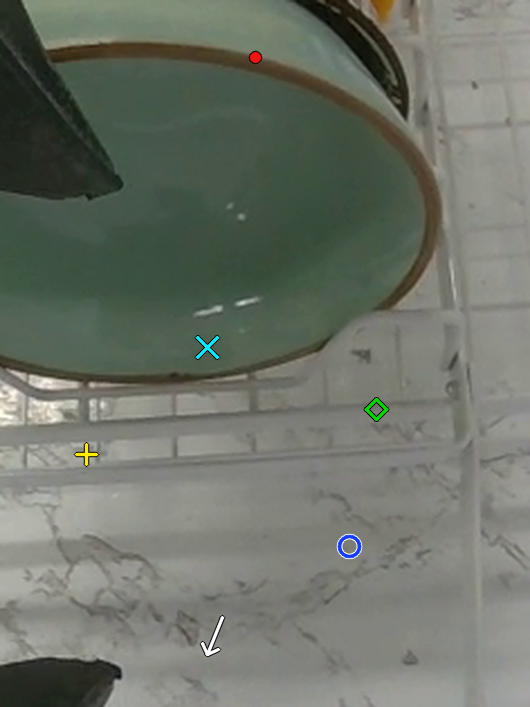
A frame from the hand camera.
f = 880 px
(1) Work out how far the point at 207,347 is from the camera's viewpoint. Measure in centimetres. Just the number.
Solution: 22.5
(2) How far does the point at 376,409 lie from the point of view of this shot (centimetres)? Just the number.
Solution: 34.8
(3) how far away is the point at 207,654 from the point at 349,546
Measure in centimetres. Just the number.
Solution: 6.7
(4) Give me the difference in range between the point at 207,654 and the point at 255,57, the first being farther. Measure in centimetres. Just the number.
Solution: 17.1
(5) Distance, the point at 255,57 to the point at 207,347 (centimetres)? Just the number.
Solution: 9.4
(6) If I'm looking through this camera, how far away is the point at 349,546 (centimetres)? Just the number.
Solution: 33.0
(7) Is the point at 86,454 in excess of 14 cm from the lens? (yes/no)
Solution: Yes
